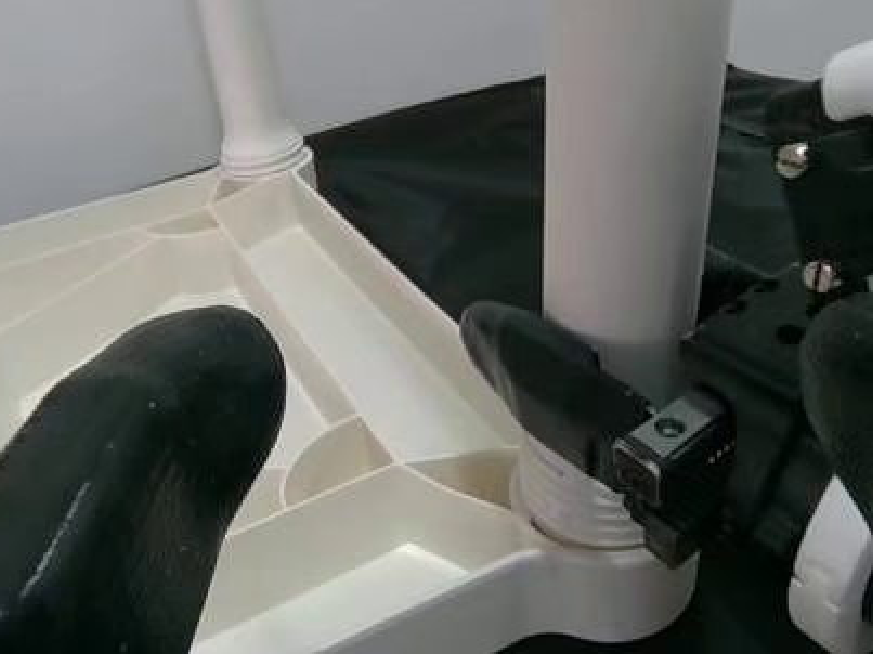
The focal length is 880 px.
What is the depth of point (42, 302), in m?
0.42
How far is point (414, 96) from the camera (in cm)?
64.0
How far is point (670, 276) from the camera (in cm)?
19.6
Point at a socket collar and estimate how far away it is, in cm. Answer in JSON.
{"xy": [585, 503], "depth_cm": 22.3}
